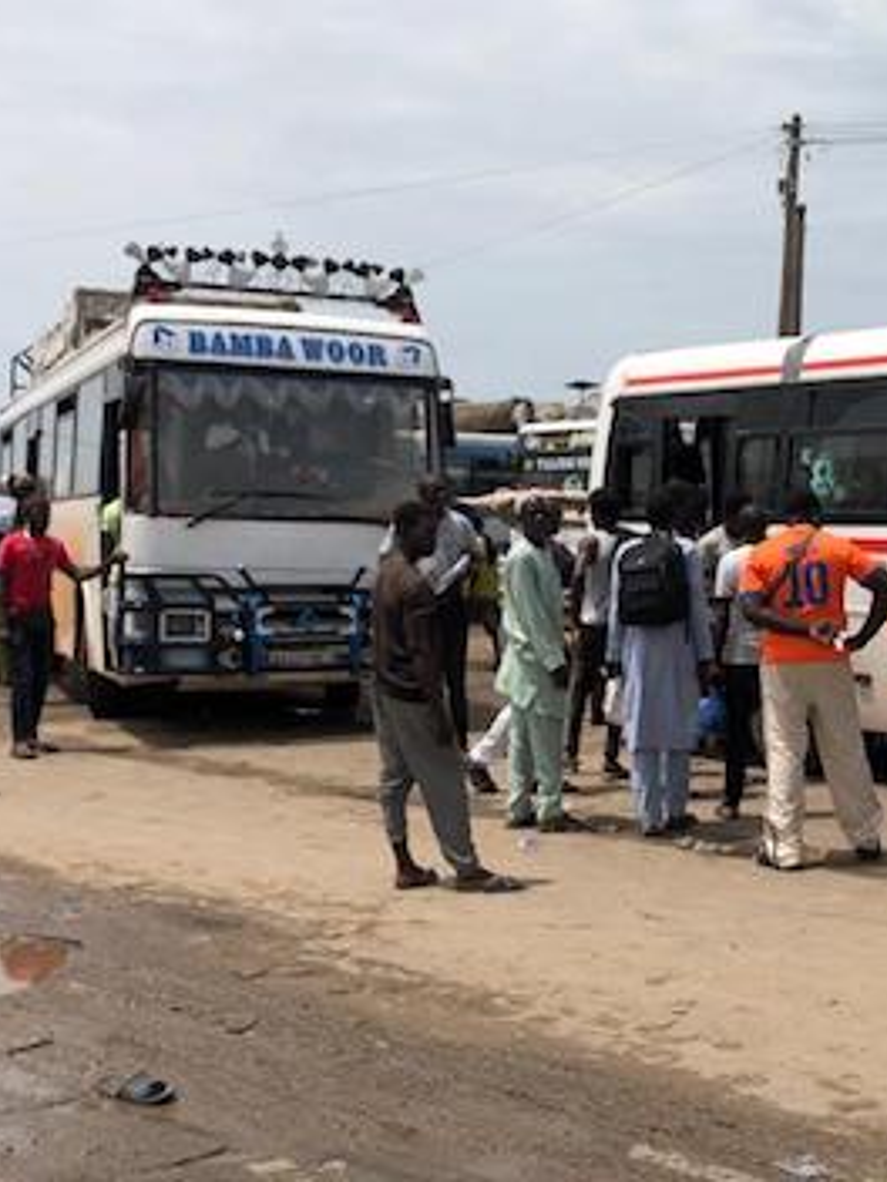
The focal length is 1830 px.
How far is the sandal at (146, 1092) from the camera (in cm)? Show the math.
Opposite edges: (106, 1092), (178, 1097)
True size ~ 21.0 cm
Size in pixels = sqrt((178 - 106)**2 + (1097 - 1092)**2) = 72 px
Depth = focal length * true size / size in pixels = 1830 * 21.0 / 72 = 533.8 cm
